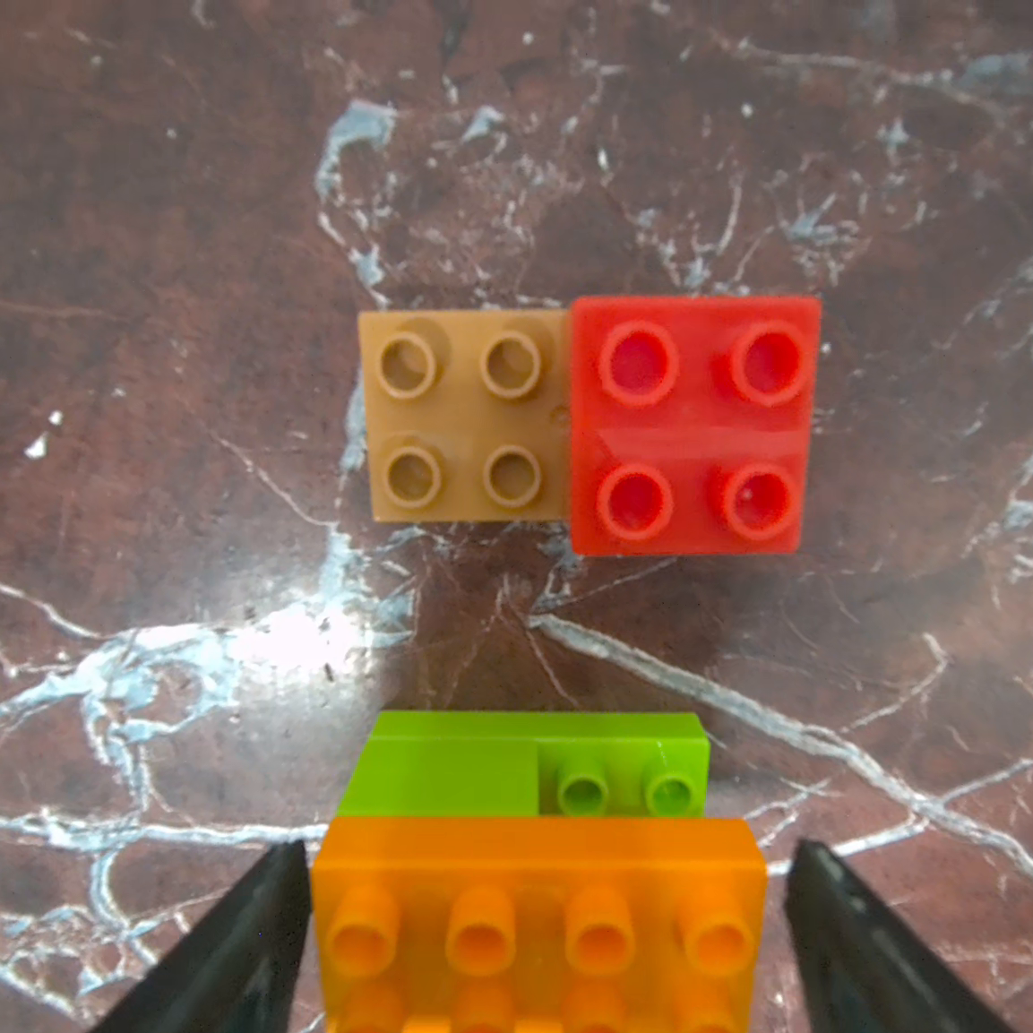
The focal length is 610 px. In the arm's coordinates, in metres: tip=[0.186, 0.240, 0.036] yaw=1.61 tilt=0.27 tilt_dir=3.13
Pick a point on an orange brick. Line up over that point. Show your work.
Orange brick: pixel (532, 934)
Where the gripper would land: (548, 872)
Offset right in the picture ≈ -0.002 m
Offset up in the picture ≈ 0.002 m
Picture right, in the arm's axes = (cos(yaw), sin(yaw)) = (cos(1.61), sin(1.61)) = (-0.039, 0.999)
Picture up, in the arm's axes = (-sin(yaw), cos(yaw)) = (-0.999, -0.039)
Move = offset right × picture right + offset up × picture up = -0.002 × (-0.039, 0.999) + 0.002 × (-0.999, -0.039) = (-0.002, -0.002) m
Goal = tip + move = (0.186, 0.240) + (-0.002, -0.002) = (0.184, 0.238) m
Length of the move = √((-0.002)² + (-0.002)²) = 0.003 m
Lined up before the move (within 0.02 m)? 0.003 < 0.02, so yes
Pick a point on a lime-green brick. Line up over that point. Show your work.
Lime-green brick: pixel (443, 763)
Where the gripper would land: (548, 872)
Offset right in the picture ≈ -0.018 m
Offset up in the picture ≈ 0.012 m
Picture right, in the arm's axes = (cos(yaw), sin(yaw)) = (cos(1.61), sin(1.61)) = (-0.039, 0.999)
Picture up, in the arm's axes = (-sin(yaw), cos(yaw)) = (-0.999, -0.039)
Move = offset right × picture right + offset up × picture up = -0.018 × (-0.039, 0.999) + 0.012 × (-0.999, -0.039) = (-0.011, -0.018) m
Goal = tip + move = (0.186, 0.240) + (-0.011, -0.018) = (0.175, 0.222) m
Length of the move = √((-0.011)² + (-0.018)²) = 0.021 m
Lined up before the move (within 0.02 m)? 0.021 ≥ 0.02, so no
